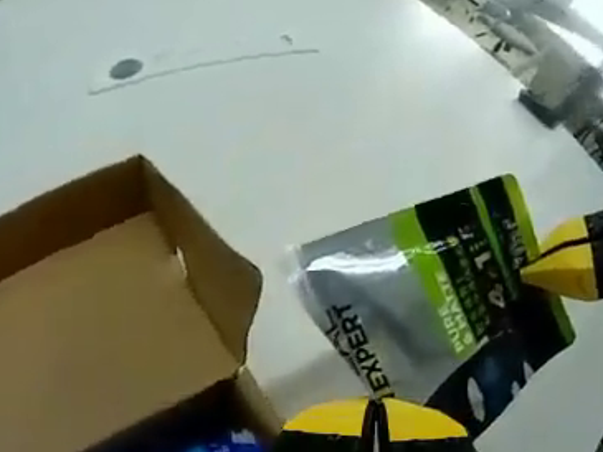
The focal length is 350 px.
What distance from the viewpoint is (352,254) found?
0.458ft

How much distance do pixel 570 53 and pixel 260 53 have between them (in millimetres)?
1881

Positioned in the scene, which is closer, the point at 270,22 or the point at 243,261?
the point at 243,261

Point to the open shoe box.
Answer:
(48, 337)

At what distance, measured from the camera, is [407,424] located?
7.9 centimetres

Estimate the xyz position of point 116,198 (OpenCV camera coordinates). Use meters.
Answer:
(-0.125, -0.019, 0.209)

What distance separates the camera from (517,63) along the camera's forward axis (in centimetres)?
200.6

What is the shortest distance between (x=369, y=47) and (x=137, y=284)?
458mm

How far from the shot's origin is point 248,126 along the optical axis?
316mm

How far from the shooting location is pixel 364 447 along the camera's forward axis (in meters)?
0.072

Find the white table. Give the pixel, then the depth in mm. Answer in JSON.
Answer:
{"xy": [246, 122], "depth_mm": 318}

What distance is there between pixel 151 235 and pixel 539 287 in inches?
9.25

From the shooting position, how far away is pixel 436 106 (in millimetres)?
413

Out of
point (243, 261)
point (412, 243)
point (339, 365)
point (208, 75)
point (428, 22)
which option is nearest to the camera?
point (243, 261)

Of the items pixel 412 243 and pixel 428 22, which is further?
pixel 428 22

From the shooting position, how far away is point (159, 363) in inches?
4.75

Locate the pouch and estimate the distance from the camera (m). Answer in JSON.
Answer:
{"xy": [428, 304], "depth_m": 0.142}

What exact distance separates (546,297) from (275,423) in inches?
6.55

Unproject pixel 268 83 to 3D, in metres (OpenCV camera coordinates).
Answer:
(-0.042, -0.155, 0.360)

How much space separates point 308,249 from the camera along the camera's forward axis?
0.136 metres
